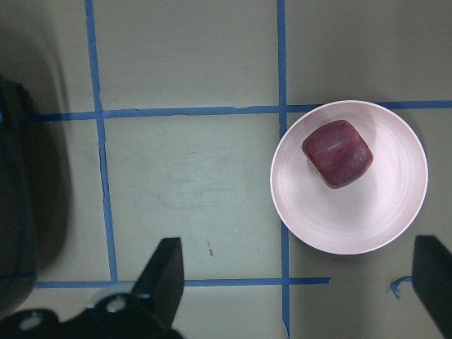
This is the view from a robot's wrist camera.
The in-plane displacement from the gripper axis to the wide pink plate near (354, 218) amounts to 9.4 cm to the right and 11.7 cm down.
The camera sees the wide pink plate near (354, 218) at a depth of 50.6 cm.
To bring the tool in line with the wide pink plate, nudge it right.
